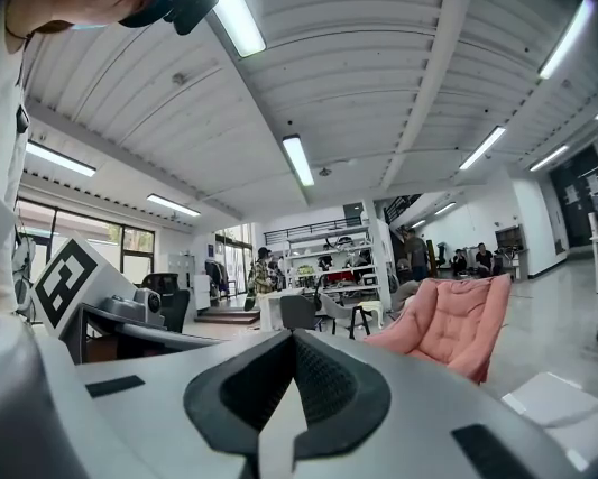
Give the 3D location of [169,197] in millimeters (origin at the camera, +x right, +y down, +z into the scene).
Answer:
(-2669, -887, 2965)

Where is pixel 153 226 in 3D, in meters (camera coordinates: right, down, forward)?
(-3.805, -0.385, 3.599)

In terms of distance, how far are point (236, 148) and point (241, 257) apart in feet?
11.192

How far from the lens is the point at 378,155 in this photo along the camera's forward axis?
2.648 meters

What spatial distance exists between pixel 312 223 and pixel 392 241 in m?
2.915

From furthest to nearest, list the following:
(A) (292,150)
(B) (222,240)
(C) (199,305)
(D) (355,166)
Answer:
(B) (222,240) > (C) (199,305) > (D) (355,166) > (A) (292,150)

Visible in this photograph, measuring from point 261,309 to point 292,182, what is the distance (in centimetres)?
245.8

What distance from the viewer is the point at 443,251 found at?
446.7 centimetres

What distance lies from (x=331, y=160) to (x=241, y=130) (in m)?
1.530

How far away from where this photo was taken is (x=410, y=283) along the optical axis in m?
2.520

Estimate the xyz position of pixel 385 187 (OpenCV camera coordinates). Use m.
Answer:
(2.047, -1.232, 3.724)

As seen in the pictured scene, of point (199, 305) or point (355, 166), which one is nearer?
point (355, 166)

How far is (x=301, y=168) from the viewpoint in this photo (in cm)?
239.4

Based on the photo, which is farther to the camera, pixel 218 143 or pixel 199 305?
pixel 199 305

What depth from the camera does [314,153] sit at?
8.386 ft

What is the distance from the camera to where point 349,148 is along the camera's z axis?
8.248 feet

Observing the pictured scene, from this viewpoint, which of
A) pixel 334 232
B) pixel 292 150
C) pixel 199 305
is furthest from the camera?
pixel 199 305

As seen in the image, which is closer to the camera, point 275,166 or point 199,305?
point 275,166

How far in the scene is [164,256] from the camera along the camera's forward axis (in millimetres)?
3577

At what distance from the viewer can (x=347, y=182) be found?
360.1cm

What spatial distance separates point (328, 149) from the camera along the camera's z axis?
2501 mm

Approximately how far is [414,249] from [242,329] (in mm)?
3986

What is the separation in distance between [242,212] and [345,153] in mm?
3002
